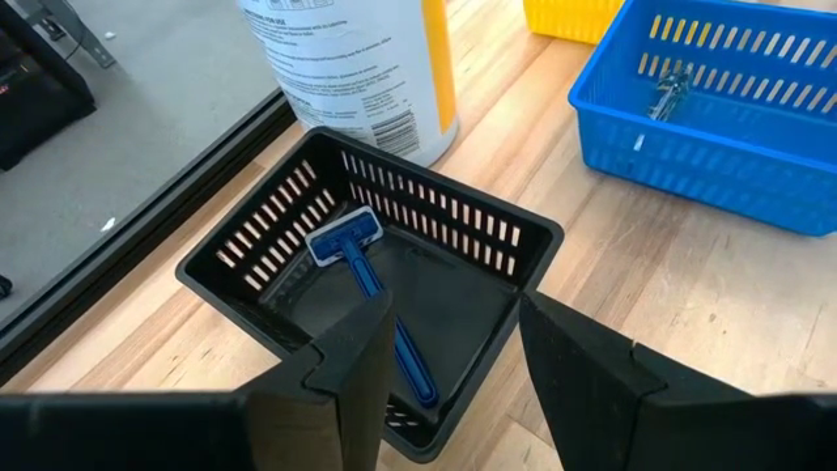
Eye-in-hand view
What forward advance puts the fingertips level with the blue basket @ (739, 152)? 97 millimetres
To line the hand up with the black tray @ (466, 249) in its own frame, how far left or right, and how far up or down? Right: 14 millimetres, down: 29 millimetres
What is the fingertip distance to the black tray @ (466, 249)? 125 millimetres
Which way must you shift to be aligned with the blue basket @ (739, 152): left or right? Right
